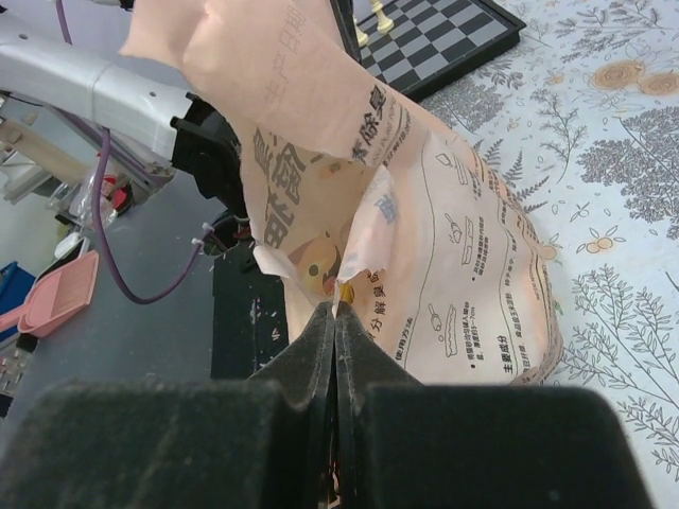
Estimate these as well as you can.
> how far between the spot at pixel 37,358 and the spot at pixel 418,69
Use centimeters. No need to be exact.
about 69 cm
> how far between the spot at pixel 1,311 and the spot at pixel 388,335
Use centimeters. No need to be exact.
about 224 cm
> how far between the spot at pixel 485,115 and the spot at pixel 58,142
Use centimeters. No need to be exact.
about 91 cm
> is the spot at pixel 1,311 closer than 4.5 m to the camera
yes
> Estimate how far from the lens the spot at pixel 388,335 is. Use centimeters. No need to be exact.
about 16 cm
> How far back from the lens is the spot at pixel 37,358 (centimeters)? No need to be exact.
about 63 cm
